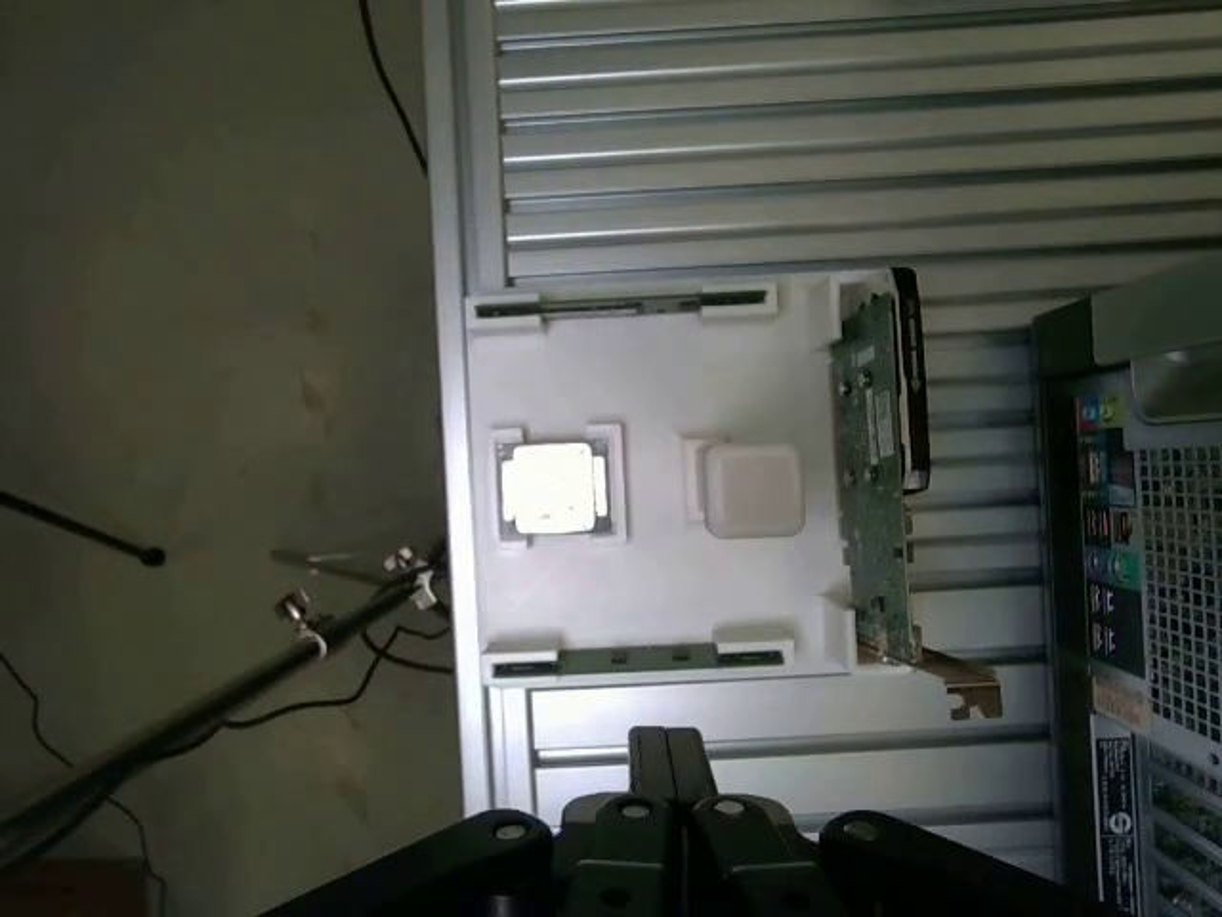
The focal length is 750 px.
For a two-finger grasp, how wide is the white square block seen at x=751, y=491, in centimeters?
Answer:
3.0cm
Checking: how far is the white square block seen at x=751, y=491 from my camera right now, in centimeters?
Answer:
22.6cm
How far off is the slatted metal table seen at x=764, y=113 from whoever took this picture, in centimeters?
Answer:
37.7cm
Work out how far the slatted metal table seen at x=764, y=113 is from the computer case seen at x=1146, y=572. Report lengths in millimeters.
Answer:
274mm
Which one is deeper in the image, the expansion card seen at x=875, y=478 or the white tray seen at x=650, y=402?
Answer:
the white tray
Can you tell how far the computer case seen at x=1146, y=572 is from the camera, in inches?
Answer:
12.3in
